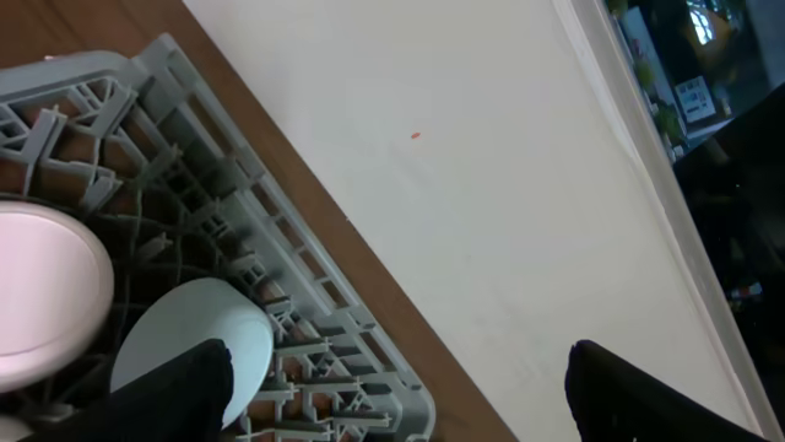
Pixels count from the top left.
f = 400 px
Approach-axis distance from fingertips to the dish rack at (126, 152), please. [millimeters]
283 mm
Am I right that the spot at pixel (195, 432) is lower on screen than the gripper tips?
yes
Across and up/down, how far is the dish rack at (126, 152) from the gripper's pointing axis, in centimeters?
24.7 cm to the left, 3.1 cm down
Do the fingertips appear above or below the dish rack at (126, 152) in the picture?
below
